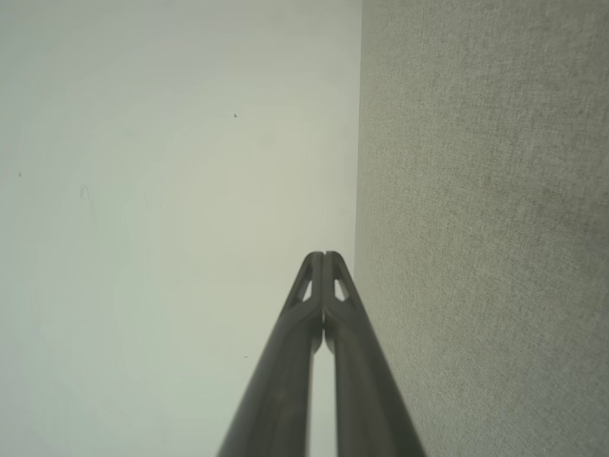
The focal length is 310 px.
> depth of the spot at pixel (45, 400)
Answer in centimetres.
about 71.0 cm
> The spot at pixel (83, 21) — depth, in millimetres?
about 480 mm
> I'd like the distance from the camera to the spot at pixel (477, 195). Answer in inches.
about 6.6 in
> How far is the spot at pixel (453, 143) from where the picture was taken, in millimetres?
about 191 mm
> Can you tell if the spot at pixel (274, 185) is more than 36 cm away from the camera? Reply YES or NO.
YES
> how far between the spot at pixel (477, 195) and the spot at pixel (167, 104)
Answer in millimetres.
about 525 mm
